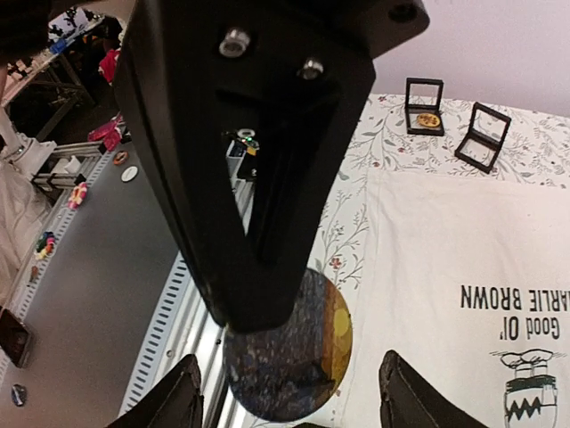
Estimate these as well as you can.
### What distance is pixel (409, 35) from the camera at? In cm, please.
~7.0 centimeters

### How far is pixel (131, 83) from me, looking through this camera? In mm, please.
~62 millimeters

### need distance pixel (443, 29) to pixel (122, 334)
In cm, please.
~78.5 centimeters

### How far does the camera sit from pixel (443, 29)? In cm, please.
~47.1 centimeters

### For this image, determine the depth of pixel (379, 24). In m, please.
~0.066 meters

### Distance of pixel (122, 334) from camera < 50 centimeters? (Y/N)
Y

